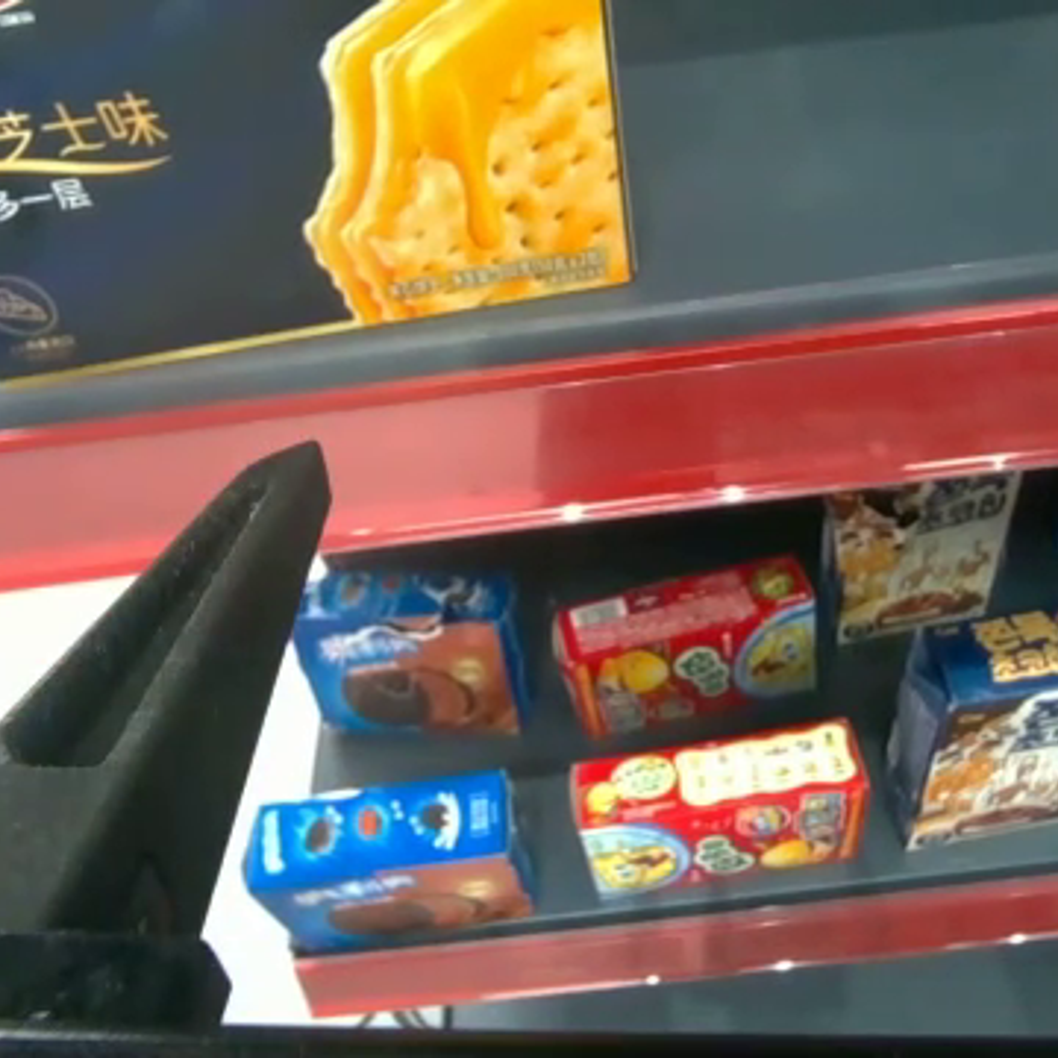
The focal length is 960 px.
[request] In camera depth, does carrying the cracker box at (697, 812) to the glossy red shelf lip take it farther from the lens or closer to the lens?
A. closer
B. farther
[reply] A
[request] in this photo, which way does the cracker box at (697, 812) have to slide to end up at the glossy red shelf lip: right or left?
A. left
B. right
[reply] B
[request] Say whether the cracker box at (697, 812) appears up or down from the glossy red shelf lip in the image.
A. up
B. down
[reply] B
